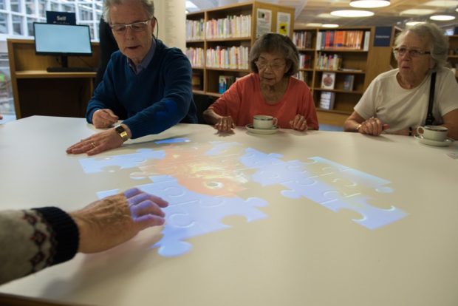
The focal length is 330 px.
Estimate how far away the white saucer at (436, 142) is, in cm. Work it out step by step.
Endpoints: (415, 138), (452, 142)
True size: about 17.9 cm
Size in the image = sqrt((452 - 415)^2 + (142 - 138)^2) = 37 px
Distance = focal length * true size / size in the image = 330 * 17.9 / 37 = 159.6 cm
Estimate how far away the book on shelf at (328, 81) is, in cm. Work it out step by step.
Endpoints: (328, 72), (328, 89)
True size: about 35.3 cm
Size in the image = 89 - 72 = 17 px
Distance = focal length * true size / size in the image = 330 * 35.3 / 17 = 685.2 cm
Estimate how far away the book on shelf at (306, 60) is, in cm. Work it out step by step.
Endpoints: (305, 53), (305, 68)
True size: about 31.6 cm
Size in the image = 68 - 53 = 15 px
Distance = focal length * true size / size in the image = 330 * 31.6 / 15 = 695.2 cm
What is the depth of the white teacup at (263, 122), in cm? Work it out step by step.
Endpoints: (252, 121), (274, 122)
True size: about 11.4 cm
Size in the image = sqrt((274 - 252)^2 + (122 - 121)^2) = 22 px
Distance = focal length * true size / size in the image = 330 * 11.4 / 22 = 171.0 cm
